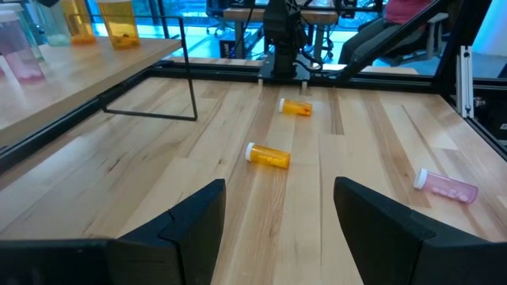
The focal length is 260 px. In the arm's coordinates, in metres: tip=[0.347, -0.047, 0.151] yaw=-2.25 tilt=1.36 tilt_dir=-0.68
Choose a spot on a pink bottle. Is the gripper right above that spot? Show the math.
Pink bottle: pixel (430, 182)
Spot straight below the gripper: below the image
Error right in the image ≈ 0.215 m
Error up in the image ≈ 0.167 m
Image right, in the arm's axes = (cos(yaw), sin(yaw)) = (cos(-2.25), sin(-2.25)) = (-0.628, -0.778)
Image up, in the arm's axes = (-sin(yaw), cos(yaw)) = (0.778, -0.628)
Move = error right * image right + error up * image up = 0.215 * (-0.628, -0.778) + 0.167 * (0.778, -0.628) = (-0.005, -0.272) m
New position = tip + move = (0.347, -0.047) + (-0.005, -0.272) = (0.342, -0.319) m
Length of the move = sqrt((-0.005)^2 + (-0.272)^2) = 0.272 m
Lined up (within 0.02 m)? 0.272 >= 0.02, so no
